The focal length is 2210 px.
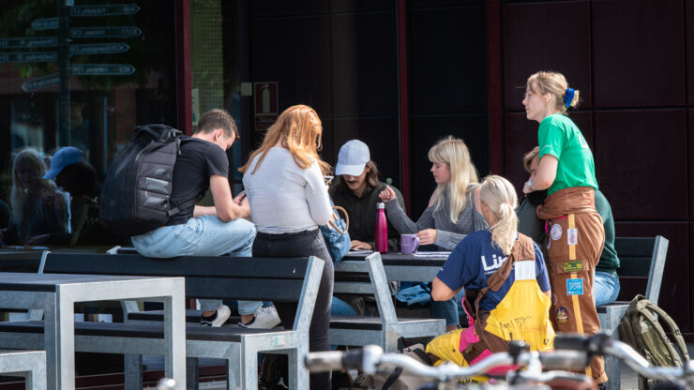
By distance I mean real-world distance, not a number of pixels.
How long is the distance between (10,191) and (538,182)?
12.7 feet

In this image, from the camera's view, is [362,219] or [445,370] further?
[362,219]

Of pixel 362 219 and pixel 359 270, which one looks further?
pixel 362 219

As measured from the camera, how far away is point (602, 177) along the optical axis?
17156mm

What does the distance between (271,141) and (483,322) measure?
4.68 feet

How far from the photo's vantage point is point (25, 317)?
529 inches

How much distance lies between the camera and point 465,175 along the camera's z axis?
13.5 meters

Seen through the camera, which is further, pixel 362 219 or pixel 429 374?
pixel 362 219

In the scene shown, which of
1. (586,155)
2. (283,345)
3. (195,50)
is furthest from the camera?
(195,50)

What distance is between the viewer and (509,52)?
57.1ft

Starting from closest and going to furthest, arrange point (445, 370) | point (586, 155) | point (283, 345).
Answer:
1. point (445, 370)
2. point (283, 345)
3. point (586, 155)

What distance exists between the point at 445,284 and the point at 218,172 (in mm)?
1503

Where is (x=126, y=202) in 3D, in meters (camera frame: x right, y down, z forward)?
(-1.06, 0.03, 10.64)

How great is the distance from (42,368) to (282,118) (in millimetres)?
2483

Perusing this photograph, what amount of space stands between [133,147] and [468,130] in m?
6.97

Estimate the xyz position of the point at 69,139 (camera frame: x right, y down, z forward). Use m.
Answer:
(-1.80, -0.36, 14.30)

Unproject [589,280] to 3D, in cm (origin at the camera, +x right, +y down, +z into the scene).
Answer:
(127, 45, 1153)

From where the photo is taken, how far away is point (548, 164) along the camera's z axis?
458 inches

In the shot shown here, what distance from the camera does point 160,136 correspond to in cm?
1097

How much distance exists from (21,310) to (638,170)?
5.54 meters

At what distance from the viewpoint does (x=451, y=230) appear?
13.5m

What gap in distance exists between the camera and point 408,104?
17781 mm

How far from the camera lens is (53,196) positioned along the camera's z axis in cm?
1425
